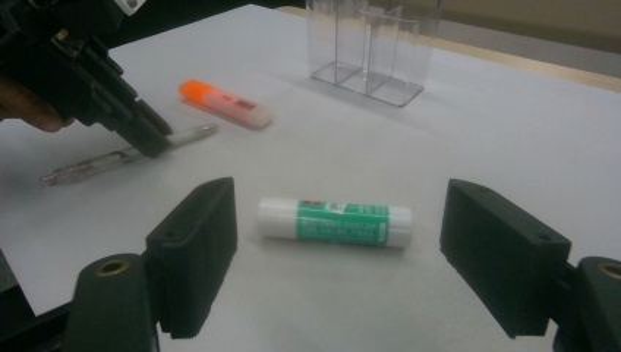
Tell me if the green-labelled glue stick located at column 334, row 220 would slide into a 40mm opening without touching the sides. yes
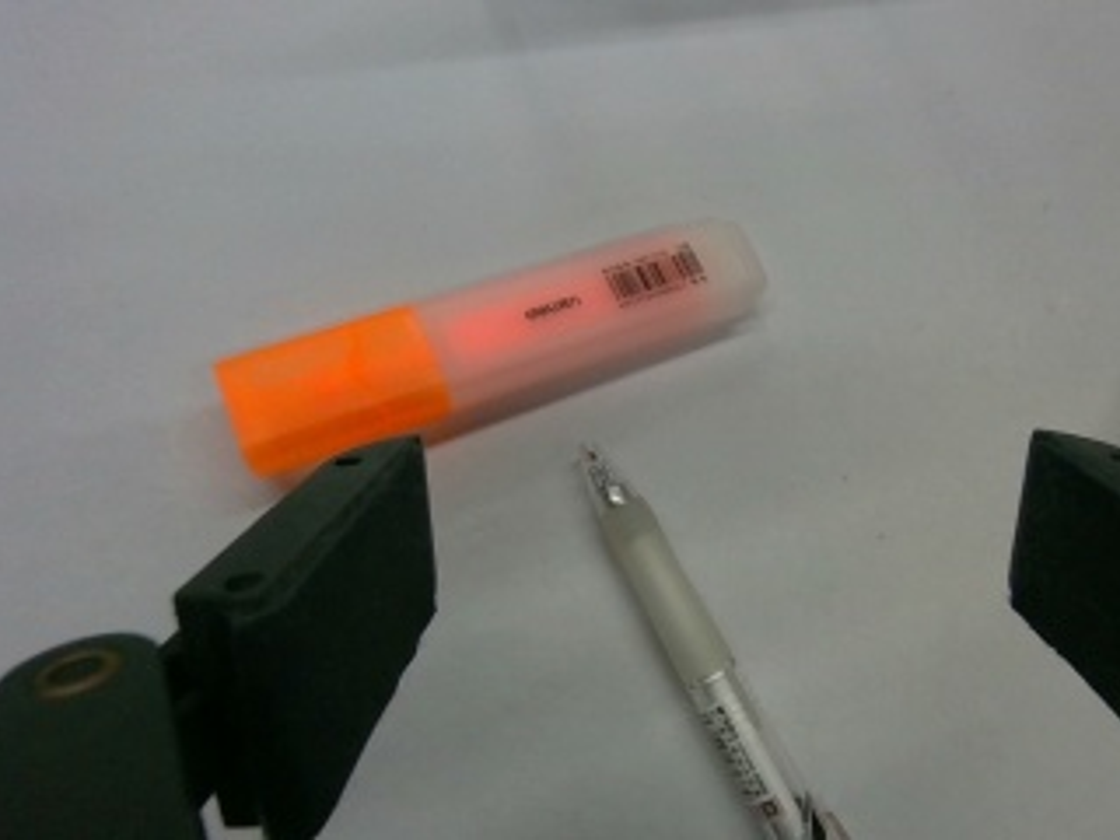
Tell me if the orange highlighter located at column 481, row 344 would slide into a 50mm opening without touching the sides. yes
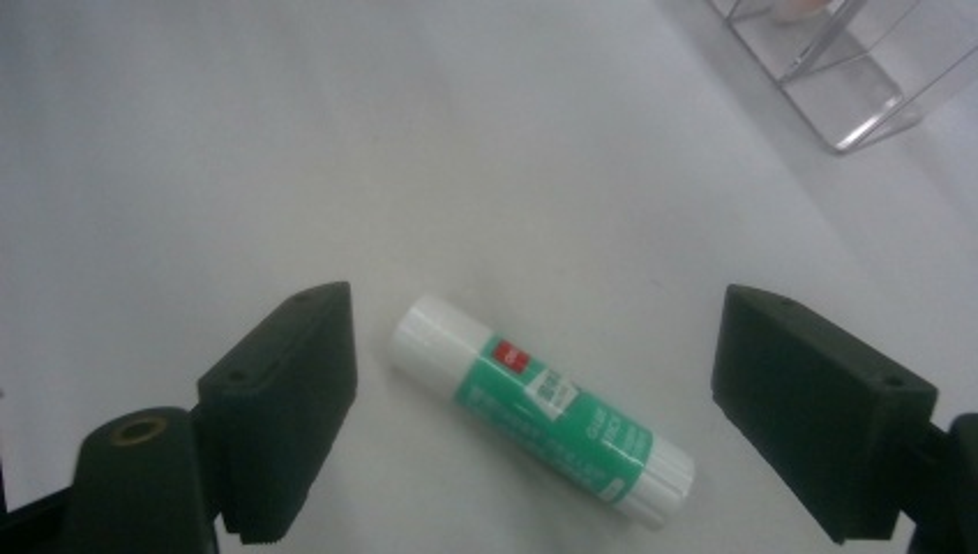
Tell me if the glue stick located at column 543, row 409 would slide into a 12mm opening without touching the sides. no
